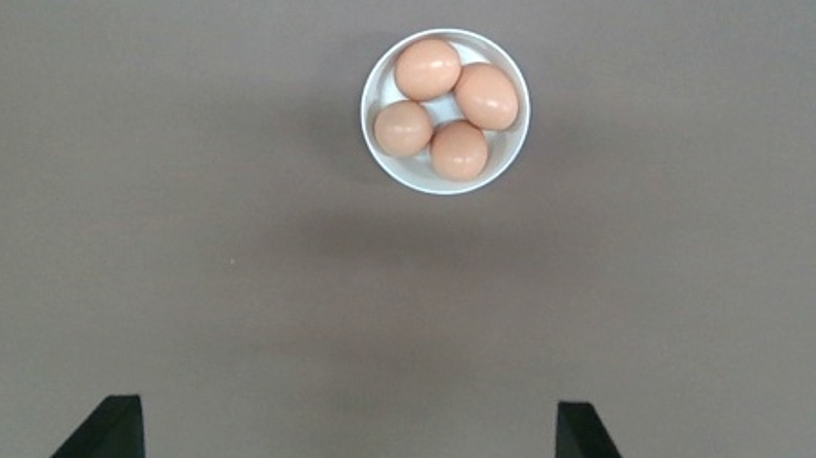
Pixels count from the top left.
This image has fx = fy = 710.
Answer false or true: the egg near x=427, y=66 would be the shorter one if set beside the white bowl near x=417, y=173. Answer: true
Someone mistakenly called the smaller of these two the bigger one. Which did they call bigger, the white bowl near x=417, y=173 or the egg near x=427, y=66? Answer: the egg
